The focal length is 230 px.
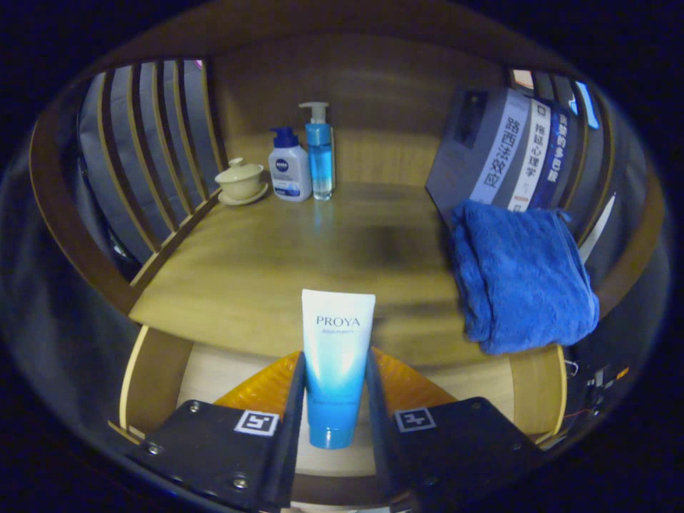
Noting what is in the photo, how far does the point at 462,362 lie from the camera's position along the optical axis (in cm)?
16.5

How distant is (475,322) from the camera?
167 millimetres

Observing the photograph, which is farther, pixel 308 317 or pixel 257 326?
pixel 257 326

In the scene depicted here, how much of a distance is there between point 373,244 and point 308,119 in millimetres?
279

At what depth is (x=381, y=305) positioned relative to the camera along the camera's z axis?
0.707 ft

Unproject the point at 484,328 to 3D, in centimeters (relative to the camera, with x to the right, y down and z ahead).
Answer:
(11.7, 6.5, 15.6)

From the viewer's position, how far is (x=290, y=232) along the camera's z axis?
0.305m

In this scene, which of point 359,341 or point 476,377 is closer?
point 359,341

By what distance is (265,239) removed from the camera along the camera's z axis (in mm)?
293

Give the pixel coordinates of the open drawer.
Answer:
(153, 377)

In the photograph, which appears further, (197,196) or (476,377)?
(197,196)

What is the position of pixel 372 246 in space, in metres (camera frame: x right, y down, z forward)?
(0.037, -0.015, 0.285)

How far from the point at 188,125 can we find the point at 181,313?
0.318m

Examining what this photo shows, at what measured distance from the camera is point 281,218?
1.095 feet

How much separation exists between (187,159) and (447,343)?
0.454m

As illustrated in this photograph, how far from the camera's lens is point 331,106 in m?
0.317

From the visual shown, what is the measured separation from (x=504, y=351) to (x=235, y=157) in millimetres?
534

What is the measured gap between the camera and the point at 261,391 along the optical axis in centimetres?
7.8
